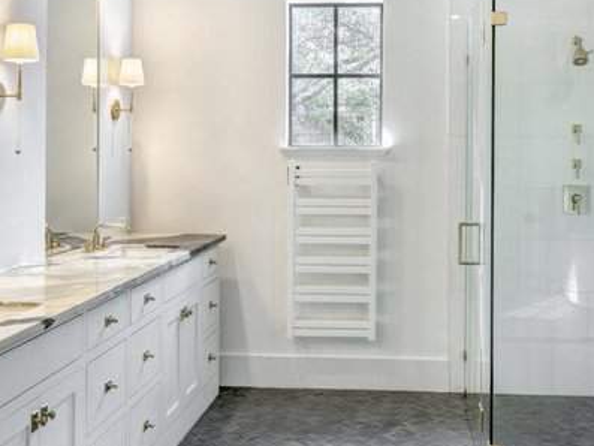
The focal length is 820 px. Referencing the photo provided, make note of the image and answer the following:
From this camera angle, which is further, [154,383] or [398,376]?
[398,376]

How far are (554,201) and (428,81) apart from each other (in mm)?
1600

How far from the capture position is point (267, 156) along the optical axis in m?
4.71

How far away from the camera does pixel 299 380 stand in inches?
187

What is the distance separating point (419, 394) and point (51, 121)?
243 cm

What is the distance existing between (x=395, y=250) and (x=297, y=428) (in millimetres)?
1151

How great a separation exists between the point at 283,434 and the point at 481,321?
1.13 metres

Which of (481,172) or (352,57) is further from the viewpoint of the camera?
(352,57)

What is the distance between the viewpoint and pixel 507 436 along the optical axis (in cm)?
325

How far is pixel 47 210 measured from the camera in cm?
371

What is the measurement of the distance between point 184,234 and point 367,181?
1.09 m

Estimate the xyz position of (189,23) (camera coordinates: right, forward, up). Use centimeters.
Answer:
(-61, 474, 115)

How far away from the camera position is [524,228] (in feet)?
10.3

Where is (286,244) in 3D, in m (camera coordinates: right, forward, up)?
(-0.05, 4.72, -0.12)

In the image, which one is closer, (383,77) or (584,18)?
(584,18)

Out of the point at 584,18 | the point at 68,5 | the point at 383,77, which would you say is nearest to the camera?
the point at 584,18

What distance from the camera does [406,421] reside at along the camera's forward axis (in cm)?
416

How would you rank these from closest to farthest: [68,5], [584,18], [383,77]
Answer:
[584,18] → [68,5] → [383,77]

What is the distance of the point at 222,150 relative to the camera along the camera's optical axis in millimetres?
4750

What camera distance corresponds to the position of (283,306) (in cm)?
475

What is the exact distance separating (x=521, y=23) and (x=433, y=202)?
1.61 metres

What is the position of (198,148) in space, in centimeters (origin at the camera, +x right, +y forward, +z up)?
(-56, 477, 43)

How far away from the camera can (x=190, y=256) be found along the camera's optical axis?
157 inches
